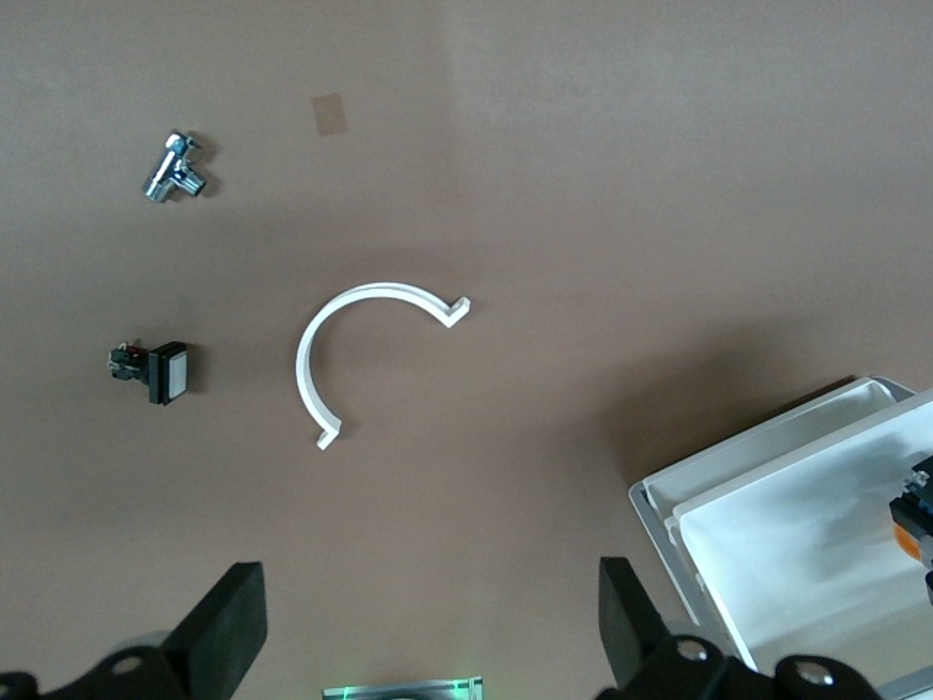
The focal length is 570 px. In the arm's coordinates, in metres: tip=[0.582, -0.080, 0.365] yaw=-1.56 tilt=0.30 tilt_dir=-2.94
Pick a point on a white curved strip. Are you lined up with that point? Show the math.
White curved strip: at (384, 290)
Going straight down, the gripper lands at: (434, 274)
Gap right in the picture ≈ -0.045 m
Gap up in the picture ≈ -0.011 m
Picture right, in the arm's axes = (cos(yaw), sin(yaw)) = (cos(-1.56), sin(-1.56)) = (0.011, -1.000)
Picture up, in the arm's axes = (-sin(yaw), cos(yaw)) = (1.000, 0.011)
Move = gap right × picture right + gap up × picture up = -0.045 × (0.011, -1.000) + (-0.011) × (1.000, 0.011) = (-0.011, 0.045) m
New position = tip + move = (0.582, -0.080) + (-0.011, 0.045) = (0.571, -0.035) m
Length of the move = √((-0.011)² + 0.045²) = 0.046 m
Lined up (within 0.02 m)? 0.046 ≥ 0.02, so no
